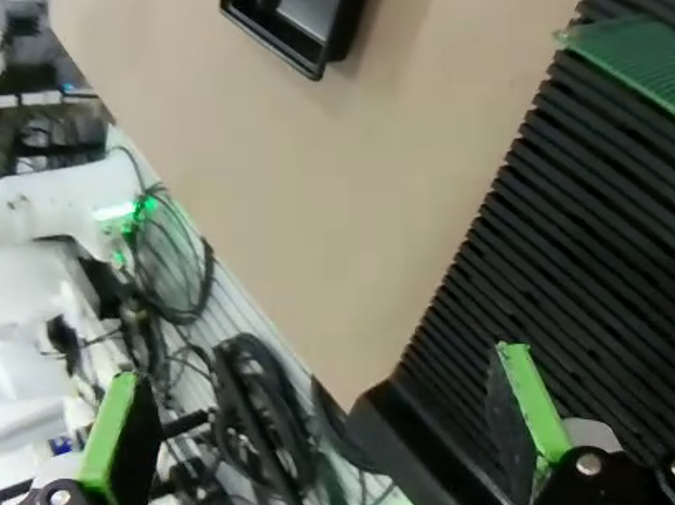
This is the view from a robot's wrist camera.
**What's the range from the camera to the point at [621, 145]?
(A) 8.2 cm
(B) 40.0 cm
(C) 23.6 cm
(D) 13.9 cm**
(C)

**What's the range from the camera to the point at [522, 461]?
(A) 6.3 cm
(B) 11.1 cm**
(B)

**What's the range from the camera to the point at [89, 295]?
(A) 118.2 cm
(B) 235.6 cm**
(A)

